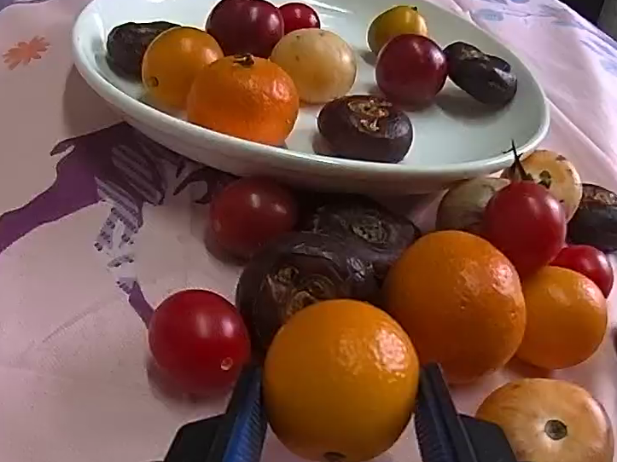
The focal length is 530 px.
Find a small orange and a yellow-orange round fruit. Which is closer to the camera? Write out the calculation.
Small orange: at (453, 291), depth: about 14.2 cm
Yellow-orange round fruit: at (339, 383), depth: about 10.4 cm
Compare the depths: 10.4 < 14.2
Closer to the camera: yellow-orange round fruit
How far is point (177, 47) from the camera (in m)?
0.206
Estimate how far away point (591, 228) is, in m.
0.229
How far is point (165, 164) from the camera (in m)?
0.215
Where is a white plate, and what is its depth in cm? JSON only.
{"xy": [462, 141], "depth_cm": 26.3}
